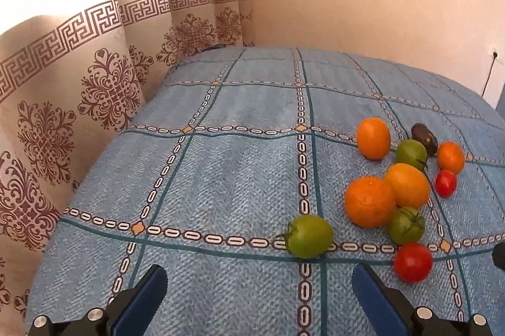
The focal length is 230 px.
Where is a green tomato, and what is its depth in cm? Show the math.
Location: (309, 235)
Endpoints: (308, 214), (308, 258)
Size in the image = 258 - 214 = 44 px
Physical size ≈ 2.7 cm
Depth = focal length × physical size / size in the image = 230 × 2.7 / 44 = 14.1 cm
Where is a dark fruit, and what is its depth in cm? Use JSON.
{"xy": [424, 137], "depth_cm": 20.2}
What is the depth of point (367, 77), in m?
0.35
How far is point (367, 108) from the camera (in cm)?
27.2
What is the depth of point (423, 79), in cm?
38.0
